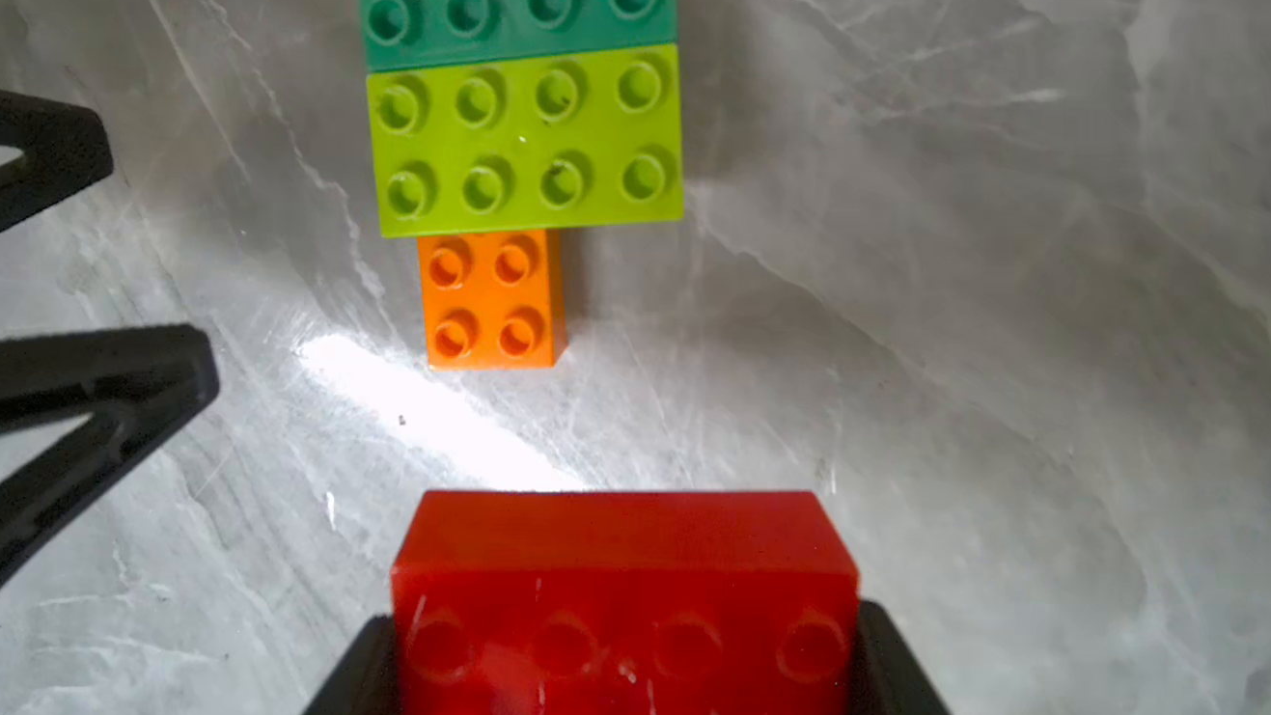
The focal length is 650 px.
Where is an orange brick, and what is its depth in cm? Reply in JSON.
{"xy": [494, 299], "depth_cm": 15.6}
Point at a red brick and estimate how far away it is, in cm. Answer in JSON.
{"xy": [621, 632], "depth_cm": 8.6}
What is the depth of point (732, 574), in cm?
8.6
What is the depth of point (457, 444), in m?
0.183
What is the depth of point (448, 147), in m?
0.133
